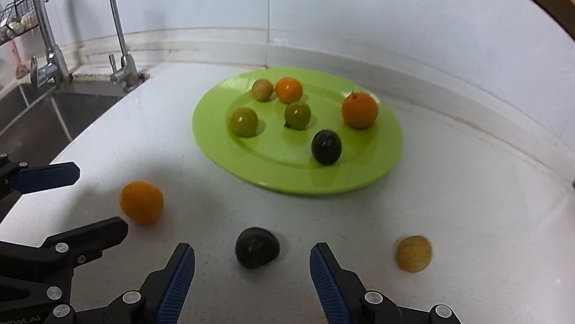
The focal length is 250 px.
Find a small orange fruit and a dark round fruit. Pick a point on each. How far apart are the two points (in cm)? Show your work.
Small orange fruit: at (141, 200), depth ~ 17.1 cm
Dark round fruit: at (256, 246), depth ~ 15.0 cm
Gap across the image ~ 8.6 cm
Depth gap = 17.1 - 15.0 = 2.1 cm
Distance = sqrt(gap across the image**2 + depth gap**2) = sqrt(8.6**2 + 2.1**2) = 8.9 cm
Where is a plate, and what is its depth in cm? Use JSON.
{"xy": [276, 159], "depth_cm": 22.5}
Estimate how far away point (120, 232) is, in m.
0.13
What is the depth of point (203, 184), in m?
0.21
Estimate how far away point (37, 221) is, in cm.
18.4
